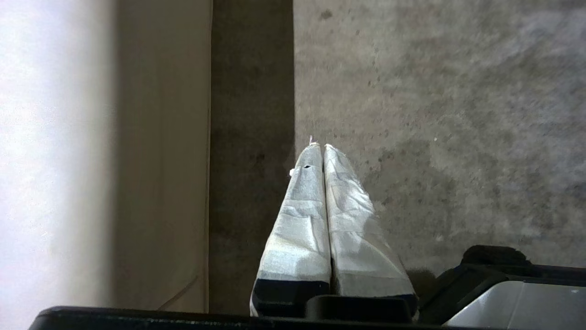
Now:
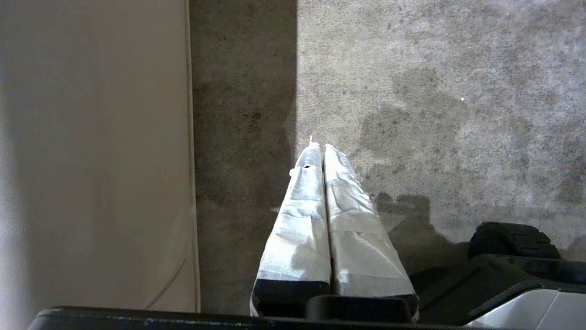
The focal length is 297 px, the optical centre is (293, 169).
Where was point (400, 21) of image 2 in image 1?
[377, 79]
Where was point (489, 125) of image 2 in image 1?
[461, 161]
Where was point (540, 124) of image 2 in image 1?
[504, 159]
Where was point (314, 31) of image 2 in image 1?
[309, 88]
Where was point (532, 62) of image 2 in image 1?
[488, 109]
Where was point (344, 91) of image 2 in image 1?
[335, 135]
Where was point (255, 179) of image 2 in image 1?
[259, 213]
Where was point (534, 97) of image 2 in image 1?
[495, 137]
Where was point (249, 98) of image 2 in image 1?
[254, 142]
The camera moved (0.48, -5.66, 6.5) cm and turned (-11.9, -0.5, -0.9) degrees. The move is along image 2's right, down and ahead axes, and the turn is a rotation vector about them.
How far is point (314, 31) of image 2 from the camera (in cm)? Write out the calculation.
In image 1: (309, 88)
Lens distortion: small
With the camera's turn undone = (309, 88) rotated by (11.9, 0.5, 0.9) degrees = (315, 17)
Shift in y = 17 - 31 = -14 px
Pixels from centre = 17 - 169 = -152 px
Depth = (focal length * move down - pixels from centre * move ahead) / shift = (297 * (-5.66) - (-152) * 6.5) / (-14) = (-1681.02 - (-988)) / (-14) = -693.02 / (-14) = 49.5 cm
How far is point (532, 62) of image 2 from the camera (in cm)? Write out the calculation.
In image 1: (488, 109)
Lens distortion: small
With the camera's turn undone = (488, 109) rotated by (11.9, 0.5, 0.9) degrees = (506, 44)
Shift in x = 506 - 532 = -26 px
Pixels from centre = 506 - 293 = 213 px
Depth = (focal length * move right - pixels from centre * move ahead) / shift = (297 * 0.48 - 213 * 6.5) / (-26) = (142.56 - 1384.5) / (-26) = -1241.94 / (-26) = 47.8 cm
